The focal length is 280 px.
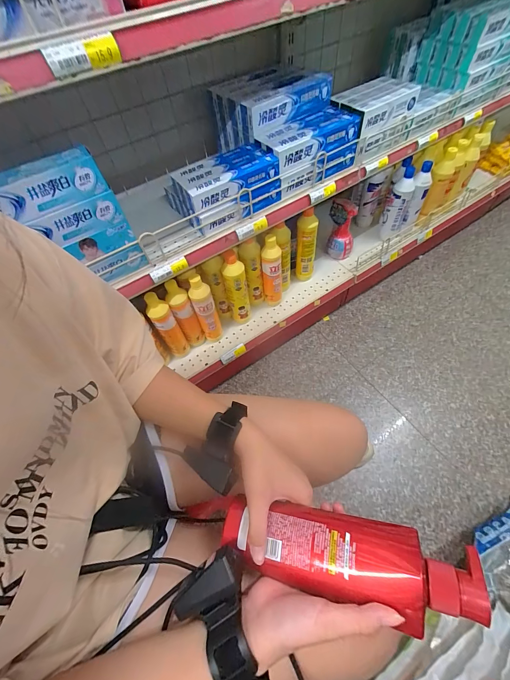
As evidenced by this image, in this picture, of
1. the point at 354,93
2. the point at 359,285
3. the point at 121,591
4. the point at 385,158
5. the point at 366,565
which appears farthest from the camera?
the point at 359,285

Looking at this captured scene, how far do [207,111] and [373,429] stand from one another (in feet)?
3.169

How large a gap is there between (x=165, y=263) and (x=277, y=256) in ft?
0.949

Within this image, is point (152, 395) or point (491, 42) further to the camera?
point (491, 42)

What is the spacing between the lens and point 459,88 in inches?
30.43

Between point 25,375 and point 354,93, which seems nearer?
point 25,375

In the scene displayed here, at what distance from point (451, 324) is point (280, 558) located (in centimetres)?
107.0

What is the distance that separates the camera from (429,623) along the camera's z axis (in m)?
0.532

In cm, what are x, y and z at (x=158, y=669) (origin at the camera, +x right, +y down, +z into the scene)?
(-8.1, 27.6, 23.7)

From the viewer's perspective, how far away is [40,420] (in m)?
0.246

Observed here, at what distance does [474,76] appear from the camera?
760 millimetres

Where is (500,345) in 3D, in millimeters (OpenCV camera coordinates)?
(858, 21, 987)

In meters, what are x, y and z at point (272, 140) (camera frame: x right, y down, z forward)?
(0.038, -0.433, 0.612)

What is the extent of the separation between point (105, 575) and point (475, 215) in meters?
1.711

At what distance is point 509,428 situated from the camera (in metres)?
0.835

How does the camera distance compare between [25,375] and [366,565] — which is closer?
[25,375]

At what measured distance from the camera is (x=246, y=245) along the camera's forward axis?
72.2cm

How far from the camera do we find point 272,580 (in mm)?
281

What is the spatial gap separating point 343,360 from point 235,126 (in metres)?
0.750

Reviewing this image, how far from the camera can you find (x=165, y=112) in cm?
69.2

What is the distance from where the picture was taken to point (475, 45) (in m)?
0.707

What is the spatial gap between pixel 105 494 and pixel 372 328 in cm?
97.6

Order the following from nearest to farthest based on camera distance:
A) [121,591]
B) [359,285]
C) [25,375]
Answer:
[25,375] → [121,591] → [359,285]
